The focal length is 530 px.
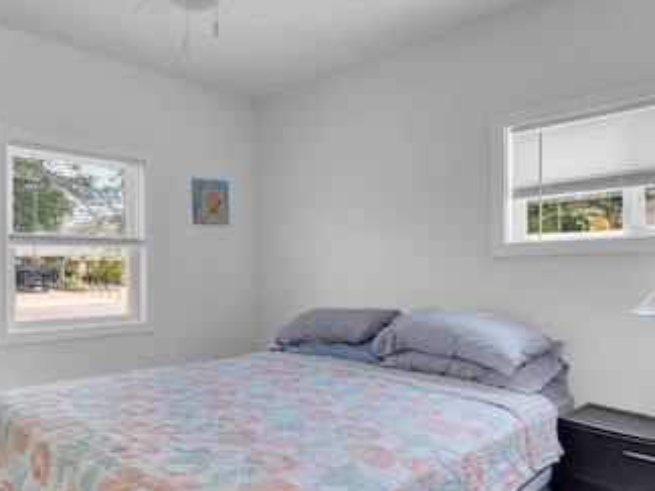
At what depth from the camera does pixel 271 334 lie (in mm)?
4251

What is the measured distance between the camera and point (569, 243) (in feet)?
9.45

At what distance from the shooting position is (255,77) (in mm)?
3886

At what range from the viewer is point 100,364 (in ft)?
10.5

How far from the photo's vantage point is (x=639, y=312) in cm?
226

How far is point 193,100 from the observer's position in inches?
153

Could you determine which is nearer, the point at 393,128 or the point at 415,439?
the point at 415,439

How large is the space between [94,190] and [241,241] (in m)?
1.30

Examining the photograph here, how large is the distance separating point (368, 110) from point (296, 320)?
1.47 meters

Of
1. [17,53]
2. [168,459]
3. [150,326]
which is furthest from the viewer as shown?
[150,326]

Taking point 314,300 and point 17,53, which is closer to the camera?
point 17,53

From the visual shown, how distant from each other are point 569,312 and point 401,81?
1.67 meters

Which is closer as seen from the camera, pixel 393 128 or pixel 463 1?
pixel 463 1

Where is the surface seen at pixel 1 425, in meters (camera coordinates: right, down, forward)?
(-1.19, 0.66, 1.73)

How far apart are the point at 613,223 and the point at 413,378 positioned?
1223 mm

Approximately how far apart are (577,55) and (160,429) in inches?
103

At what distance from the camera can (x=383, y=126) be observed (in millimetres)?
3637

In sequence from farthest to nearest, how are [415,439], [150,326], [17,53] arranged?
[150,326], [17,53], [415,439]

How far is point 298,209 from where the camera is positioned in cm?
408

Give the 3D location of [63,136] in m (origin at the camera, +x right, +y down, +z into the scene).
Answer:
(-1.63, -0.67, 3.05)

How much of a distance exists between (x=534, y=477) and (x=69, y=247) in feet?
8.99

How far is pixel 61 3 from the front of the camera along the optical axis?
260 centimetres

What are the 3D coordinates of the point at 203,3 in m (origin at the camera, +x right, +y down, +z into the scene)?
(-0.48, -0.91, 2.00)
